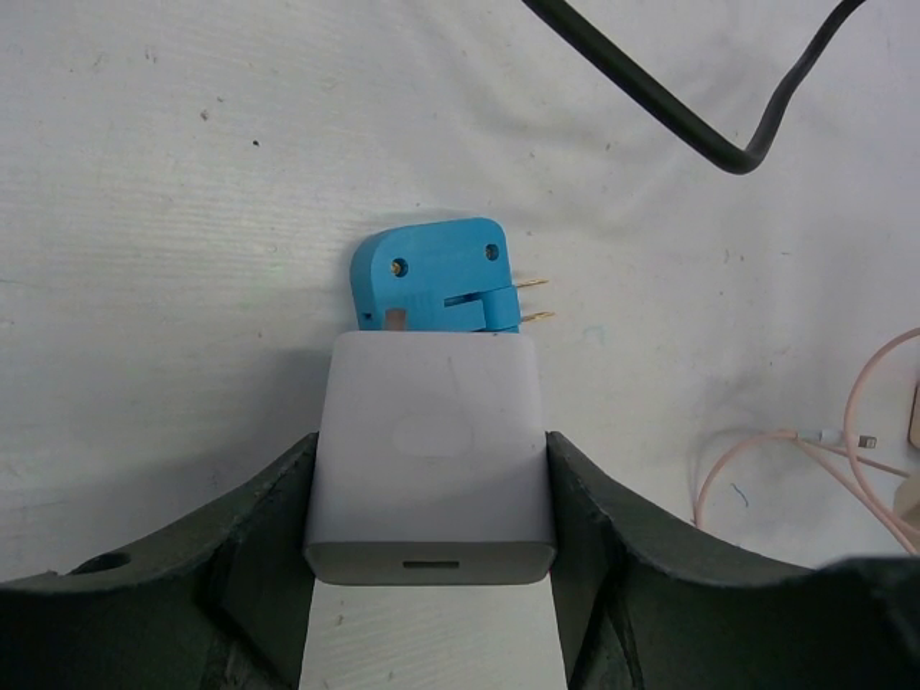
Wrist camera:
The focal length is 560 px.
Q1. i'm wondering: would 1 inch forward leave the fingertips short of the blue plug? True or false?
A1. true

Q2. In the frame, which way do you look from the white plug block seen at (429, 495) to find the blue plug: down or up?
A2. up

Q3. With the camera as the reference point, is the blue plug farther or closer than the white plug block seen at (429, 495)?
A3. farther

